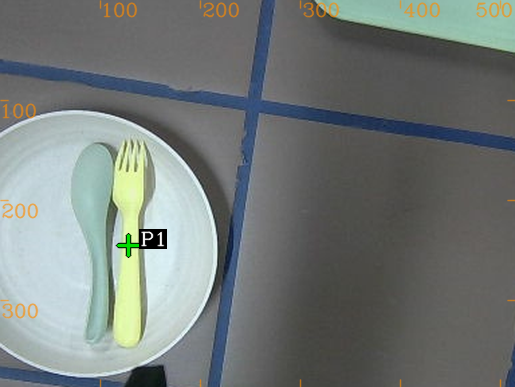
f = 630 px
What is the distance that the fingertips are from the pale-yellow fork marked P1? Approx. 34.6 cm.
